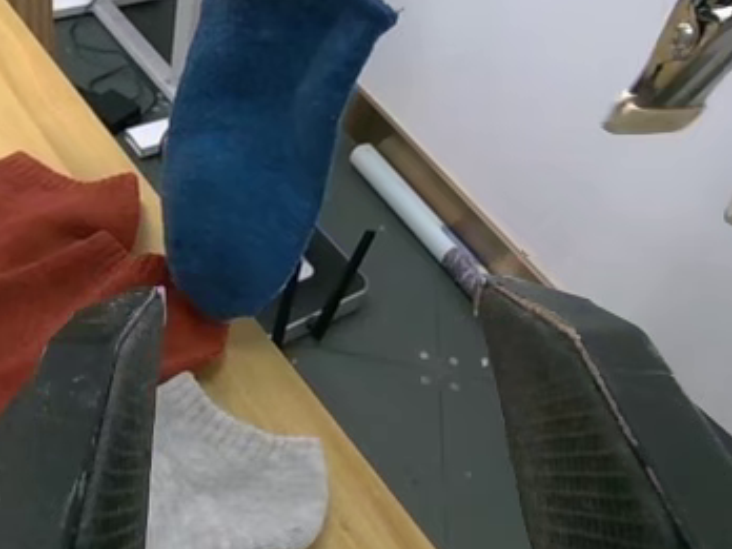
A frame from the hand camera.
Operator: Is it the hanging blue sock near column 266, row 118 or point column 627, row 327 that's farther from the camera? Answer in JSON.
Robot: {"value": "hanging blue sock near column 266, row 118"}
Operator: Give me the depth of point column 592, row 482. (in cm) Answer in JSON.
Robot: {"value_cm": 7.6}
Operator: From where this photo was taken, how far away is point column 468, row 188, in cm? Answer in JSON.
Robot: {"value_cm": 124.9}
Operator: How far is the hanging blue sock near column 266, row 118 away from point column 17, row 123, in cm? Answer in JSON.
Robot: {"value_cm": 21.3}
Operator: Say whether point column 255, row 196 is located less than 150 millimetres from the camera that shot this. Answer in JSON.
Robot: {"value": false}
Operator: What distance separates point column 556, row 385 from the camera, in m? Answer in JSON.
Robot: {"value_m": 0.084}
